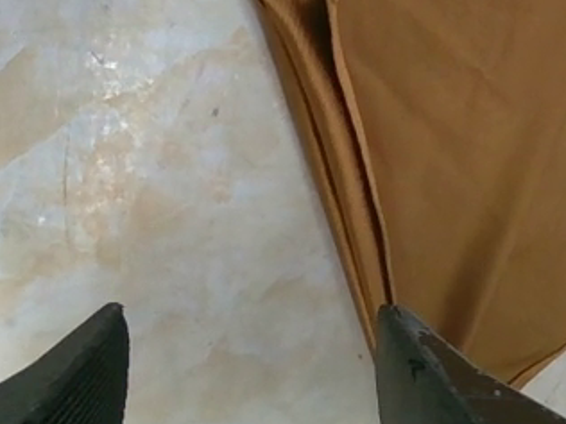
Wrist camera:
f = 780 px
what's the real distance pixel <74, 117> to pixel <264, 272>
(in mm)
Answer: 94
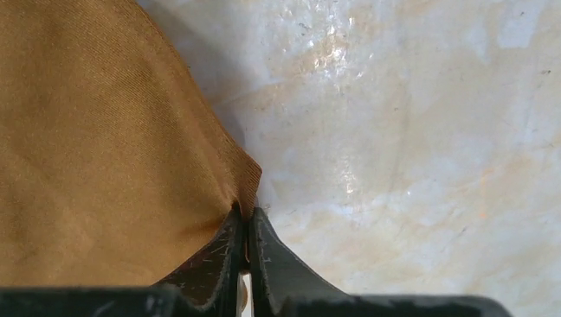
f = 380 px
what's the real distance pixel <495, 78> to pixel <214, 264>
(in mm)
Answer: 113
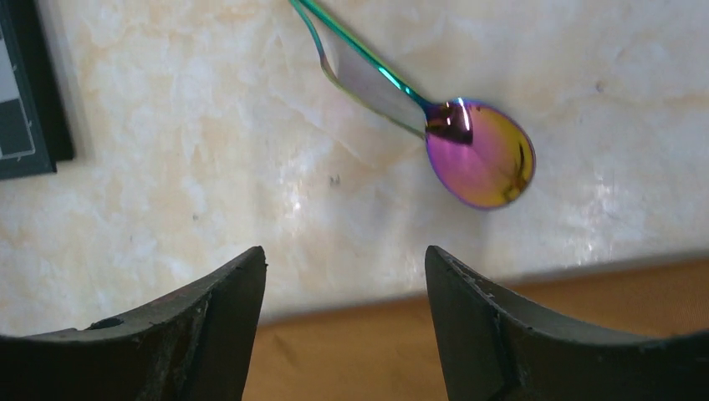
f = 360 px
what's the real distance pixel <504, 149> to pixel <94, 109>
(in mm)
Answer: 259
